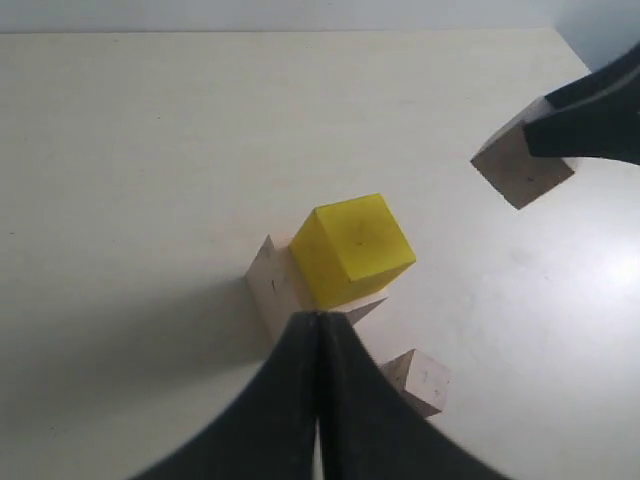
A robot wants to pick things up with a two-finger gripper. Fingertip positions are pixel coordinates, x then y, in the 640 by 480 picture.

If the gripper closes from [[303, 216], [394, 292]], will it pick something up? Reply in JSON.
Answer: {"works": true}

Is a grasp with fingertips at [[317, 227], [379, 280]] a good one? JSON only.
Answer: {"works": false, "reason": "too_narrow"}

